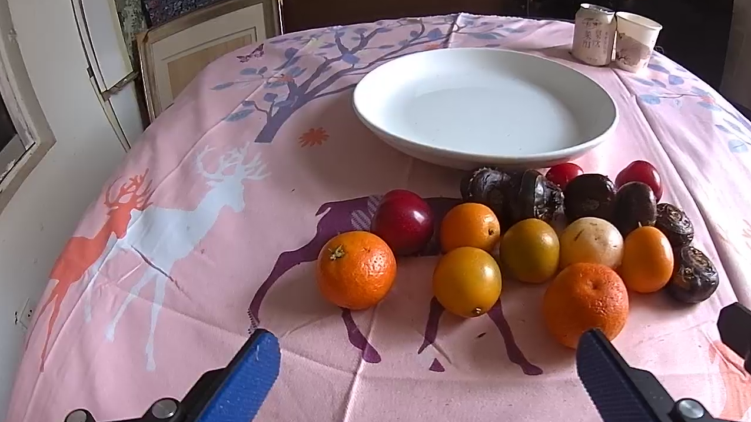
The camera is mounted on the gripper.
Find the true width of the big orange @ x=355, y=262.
1.7 inches.

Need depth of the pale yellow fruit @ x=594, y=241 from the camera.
7.6 inches.

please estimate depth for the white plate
13.9 inches.

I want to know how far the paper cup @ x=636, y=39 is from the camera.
16.0 inches.

